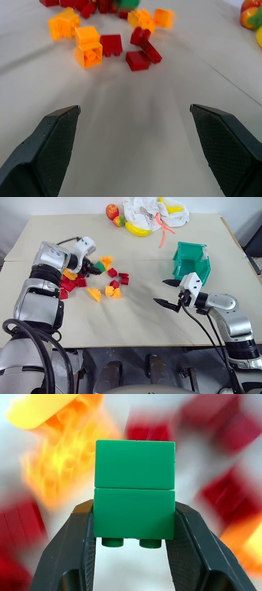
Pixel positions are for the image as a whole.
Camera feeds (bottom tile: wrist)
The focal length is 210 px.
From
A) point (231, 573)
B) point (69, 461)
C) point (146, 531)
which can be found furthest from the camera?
point (69, 461)

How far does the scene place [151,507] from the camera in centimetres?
8.4

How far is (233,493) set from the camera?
6.04 inches

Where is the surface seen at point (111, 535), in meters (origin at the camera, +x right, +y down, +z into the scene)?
(-0.008, 0.017, 0.083)

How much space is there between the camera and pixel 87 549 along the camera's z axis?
0.218 ft

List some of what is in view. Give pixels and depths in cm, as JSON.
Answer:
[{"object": "green block", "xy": [134, 491], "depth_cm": 8.4}]

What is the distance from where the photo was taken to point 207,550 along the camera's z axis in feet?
0.209

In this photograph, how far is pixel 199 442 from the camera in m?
0.163

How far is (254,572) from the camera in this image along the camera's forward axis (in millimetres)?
132

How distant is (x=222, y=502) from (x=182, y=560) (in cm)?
9.3

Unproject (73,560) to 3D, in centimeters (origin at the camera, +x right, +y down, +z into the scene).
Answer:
(-1.7, 2.0, 6.0)

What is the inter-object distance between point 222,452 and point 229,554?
11.5cm

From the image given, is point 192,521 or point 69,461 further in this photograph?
point 69,461

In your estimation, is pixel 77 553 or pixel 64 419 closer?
pixel 77 553

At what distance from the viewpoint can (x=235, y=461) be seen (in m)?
0.160

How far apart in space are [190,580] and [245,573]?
16 millimetres

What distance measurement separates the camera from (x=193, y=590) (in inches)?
2.55
